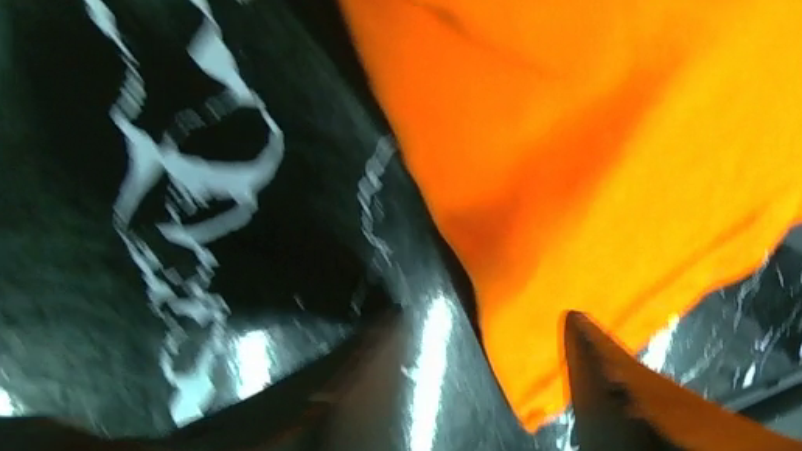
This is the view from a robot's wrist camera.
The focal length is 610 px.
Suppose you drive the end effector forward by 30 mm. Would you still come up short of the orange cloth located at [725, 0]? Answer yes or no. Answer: Yes
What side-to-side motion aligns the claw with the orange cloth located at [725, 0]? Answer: Right by 54 mm
